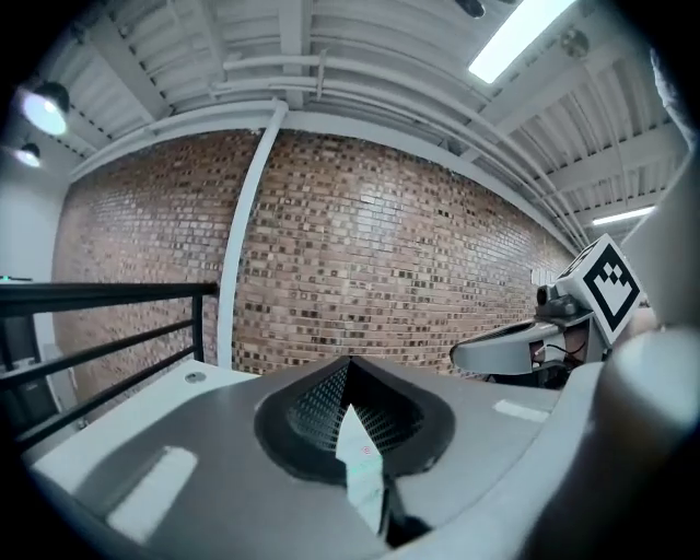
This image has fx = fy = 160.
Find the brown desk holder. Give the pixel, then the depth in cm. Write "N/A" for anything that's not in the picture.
N/A
